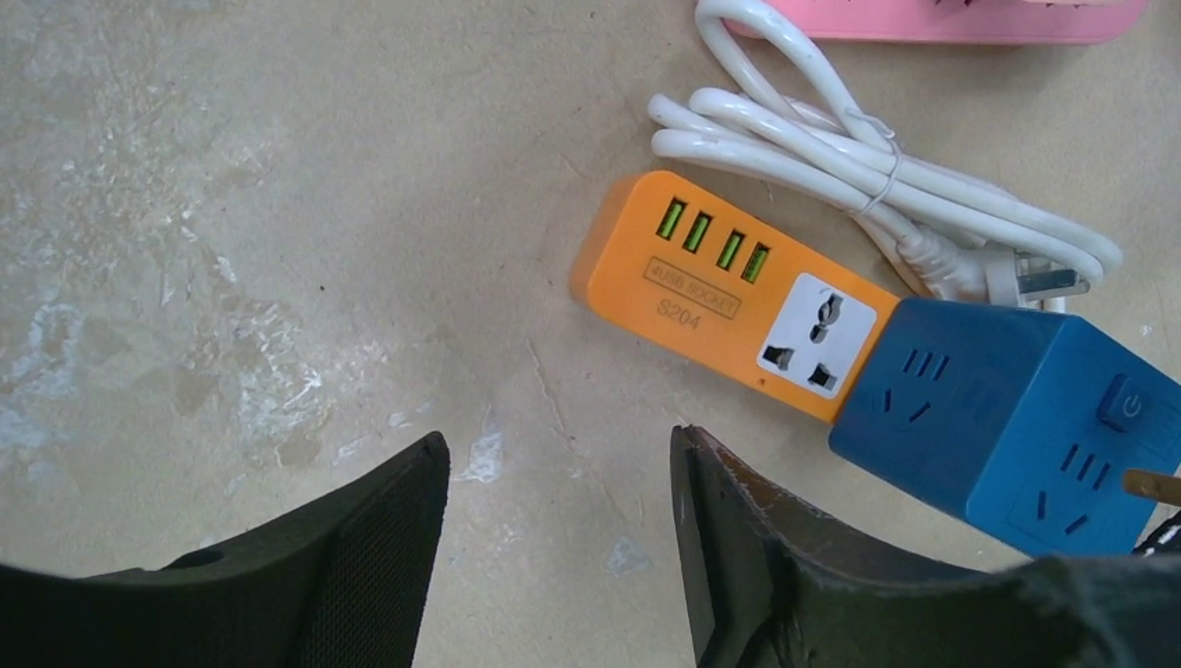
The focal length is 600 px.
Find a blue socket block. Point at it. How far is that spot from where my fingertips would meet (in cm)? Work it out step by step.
Where the fingertips would meet: pixel (567, 437), depth ≈ 14.8 cm
Blue socket block: pixel (1002, 416), depth ≈ 15.0 cm
Ahead = object depth − fingertip depth = 15.0 − 14.8 = 0.2 cm
Right of the fingertips ≈ 11.0 cm
Down from the fingertips ≈ -0.5 cm
Straight-line distance = √(ahead² + right² + down²) = √(0.2² + 11.0² + (-0.5)²) = 11.0 cm
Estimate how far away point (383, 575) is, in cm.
10.0
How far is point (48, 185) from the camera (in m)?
0.173
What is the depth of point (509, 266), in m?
0.204
